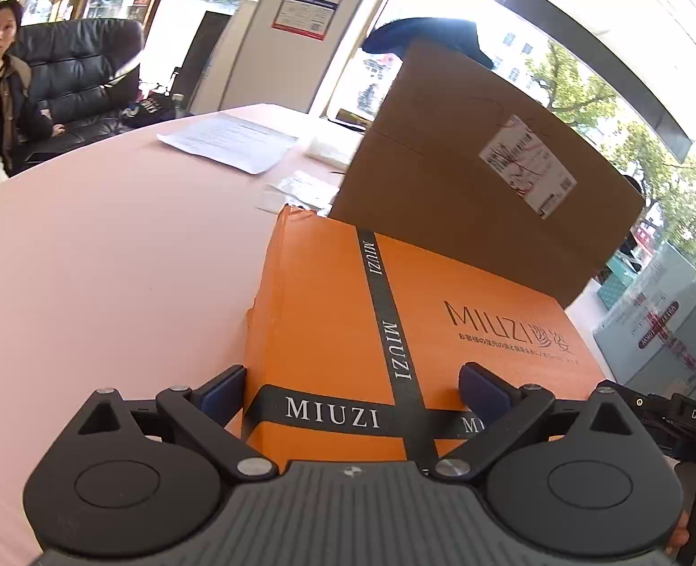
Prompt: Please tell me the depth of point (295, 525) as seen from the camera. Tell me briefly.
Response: 1.7 in or so.

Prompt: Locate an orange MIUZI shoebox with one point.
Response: (333, 319)

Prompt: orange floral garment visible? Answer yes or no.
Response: no

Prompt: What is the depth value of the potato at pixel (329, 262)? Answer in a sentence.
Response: This photo doesn't show any potato.

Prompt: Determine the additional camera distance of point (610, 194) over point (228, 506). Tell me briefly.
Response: Roughly 12.6 in.

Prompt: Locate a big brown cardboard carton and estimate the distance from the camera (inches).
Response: (465, 183), 16.1 in

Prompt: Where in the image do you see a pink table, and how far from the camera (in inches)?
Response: (104, 264), 9.6 in

